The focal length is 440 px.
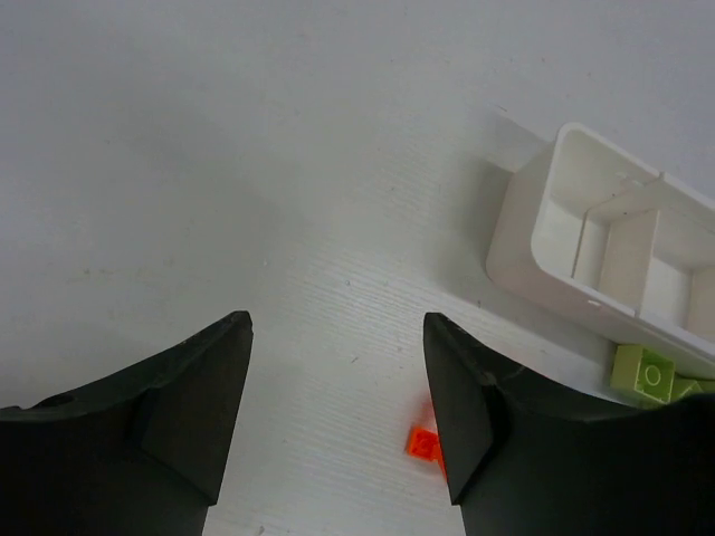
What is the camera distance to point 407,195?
283mm

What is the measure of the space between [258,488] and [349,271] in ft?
0.418

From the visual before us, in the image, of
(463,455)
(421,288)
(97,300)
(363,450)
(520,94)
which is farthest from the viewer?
(520,94)

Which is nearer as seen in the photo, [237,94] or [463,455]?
[463,455]

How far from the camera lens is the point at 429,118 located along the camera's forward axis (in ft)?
0.980

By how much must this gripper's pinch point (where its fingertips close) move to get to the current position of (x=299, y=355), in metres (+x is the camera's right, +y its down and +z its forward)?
(-0.028, 0.029, 0.095)

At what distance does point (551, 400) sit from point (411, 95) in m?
0.266

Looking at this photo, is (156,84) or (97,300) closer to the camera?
(97,300)

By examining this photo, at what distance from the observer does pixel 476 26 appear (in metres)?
0.326

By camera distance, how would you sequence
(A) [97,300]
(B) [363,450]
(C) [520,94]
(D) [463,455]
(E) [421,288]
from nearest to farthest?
1. (D) [463,455]
2. (A) [97,300]
3. (B) [363,450]
4. (E) [421,288]
5. (C) [520,94]

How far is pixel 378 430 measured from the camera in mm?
251

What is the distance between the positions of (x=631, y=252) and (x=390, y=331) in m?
0.176

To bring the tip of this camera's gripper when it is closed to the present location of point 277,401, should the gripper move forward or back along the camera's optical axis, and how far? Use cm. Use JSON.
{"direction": "forward", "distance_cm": 8.8}

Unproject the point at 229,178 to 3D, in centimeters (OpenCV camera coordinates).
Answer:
(-7.5, -5.5, 25.1)

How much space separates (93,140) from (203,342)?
181 mm

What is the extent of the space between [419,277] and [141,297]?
6.27 inches

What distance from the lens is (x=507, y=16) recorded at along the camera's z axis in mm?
337

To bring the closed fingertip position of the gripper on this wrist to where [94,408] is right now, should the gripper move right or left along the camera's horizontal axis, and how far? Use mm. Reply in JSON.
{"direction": "left", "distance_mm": 38}

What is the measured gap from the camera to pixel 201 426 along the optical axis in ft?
0.335

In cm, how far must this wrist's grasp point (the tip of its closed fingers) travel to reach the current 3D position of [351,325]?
10.8

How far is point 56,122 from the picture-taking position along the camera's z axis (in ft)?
0.749

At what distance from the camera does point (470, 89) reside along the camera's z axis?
31.4 cm

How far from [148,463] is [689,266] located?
1.294ft

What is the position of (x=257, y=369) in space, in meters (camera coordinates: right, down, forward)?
(-0.056, 0.051, 0.237)

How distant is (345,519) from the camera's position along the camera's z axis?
237 mm

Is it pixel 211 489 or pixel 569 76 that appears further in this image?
pixel 569 76

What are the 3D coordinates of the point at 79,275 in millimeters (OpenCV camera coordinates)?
(-142, 0, 219)
